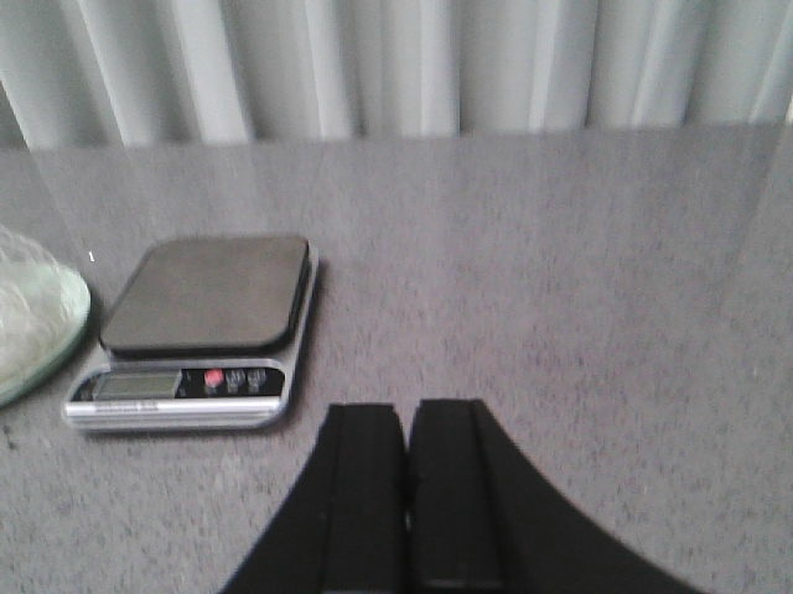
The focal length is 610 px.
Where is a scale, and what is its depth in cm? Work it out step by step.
Location: (196, 352)
Edge pixels: (99, 335), (304, 331)
Apparent size = √((304 - 99)² + (335 - 331)²) = 205 px
True size ≈ 14.2 cm
Distance = focal length · true size / apparent size = 610 · 14.2 / 205 = 42.3 cm
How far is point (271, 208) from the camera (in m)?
0.642
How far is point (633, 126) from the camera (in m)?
0.761
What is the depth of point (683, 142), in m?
0.717
